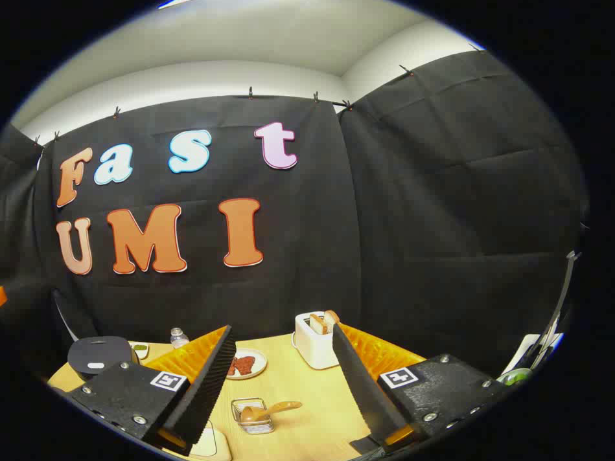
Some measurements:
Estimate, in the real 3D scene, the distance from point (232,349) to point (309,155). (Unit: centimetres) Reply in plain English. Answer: approx 95.3 cm
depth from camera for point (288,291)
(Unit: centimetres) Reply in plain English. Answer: That's 87.0 cm.
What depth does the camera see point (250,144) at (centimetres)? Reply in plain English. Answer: 82.7 cm from the camera.
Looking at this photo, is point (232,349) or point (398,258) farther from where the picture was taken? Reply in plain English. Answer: I think point (398,258).
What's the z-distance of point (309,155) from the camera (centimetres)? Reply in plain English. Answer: Close to 92.7 cm.
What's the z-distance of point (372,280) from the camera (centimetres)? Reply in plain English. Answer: I'd say 92.4 cm.
